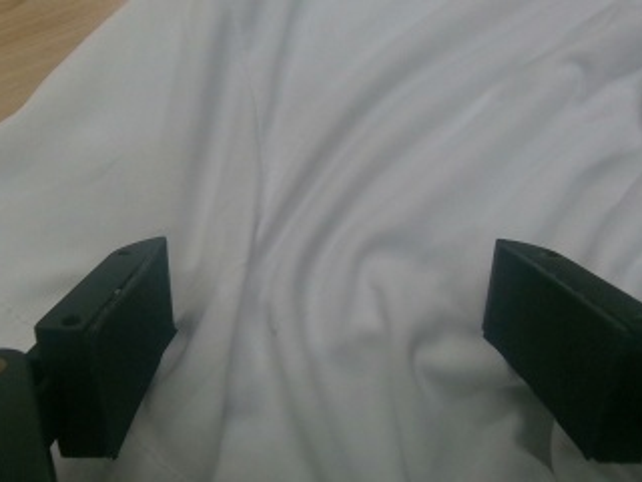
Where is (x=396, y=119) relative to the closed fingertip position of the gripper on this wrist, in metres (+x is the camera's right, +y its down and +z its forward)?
(0.018, -0.039, 0.002)

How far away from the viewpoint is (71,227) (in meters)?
0.10

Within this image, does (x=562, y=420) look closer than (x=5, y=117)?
Yes

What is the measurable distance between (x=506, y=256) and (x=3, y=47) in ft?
0.53

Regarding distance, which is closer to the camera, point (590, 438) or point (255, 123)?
point (590, 438)

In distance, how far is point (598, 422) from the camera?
6.6 centimetres

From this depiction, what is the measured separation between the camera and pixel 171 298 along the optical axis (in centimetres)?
8.8

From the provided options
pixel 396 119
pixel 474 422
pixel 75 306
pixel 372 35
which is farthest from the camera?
pixel 372 35

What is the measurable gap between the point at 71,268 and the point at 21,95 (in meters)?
0.07

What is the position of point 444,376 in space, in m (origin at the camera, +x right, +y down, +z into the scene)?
(0.026, 0.028, 0.093)

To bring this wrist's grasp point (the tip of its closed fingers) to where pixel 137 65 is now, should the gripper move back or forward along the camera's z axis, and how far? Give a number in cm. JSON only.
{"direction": "forward", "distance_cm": 1.9}

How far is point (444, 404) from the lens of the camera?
9.1 centimetres

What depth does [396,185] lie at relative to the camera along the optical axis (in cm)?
10.7

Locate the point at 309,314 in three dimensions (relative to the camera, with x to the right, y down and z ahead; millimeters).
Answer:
(-3, 16, 94)

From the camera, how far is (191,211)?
10.0 cm

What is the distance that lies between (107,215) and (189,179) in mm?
21

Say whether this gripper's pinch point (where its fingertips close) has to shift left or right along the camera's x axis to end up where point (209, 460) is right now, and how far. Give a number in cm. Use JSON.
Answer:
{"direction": "left", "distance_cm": 2.3}

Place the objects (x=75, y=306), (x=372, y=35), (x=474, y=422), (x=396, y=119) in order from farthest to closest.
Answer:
(x=372, y=35) > (x=396, y=119) > (x=474, y=422) > (x=75, y=306)

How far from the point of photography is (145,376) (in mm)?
77

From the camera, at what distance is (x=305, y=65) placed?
0.13 m

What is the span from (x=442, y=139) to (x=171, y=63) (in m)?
0.09

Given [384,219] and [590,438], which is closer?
[590,438]

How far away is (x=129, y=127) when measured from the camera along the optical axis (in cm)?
12.0

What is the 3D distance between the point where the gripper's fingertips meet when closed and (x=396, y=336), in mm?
27

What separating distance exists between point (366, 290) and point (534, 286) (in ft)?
0.11

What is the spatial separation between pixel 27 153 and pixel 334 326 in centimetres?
10.0

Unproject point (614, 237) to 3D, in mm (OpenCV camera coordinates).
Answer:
(68, -1, 106)
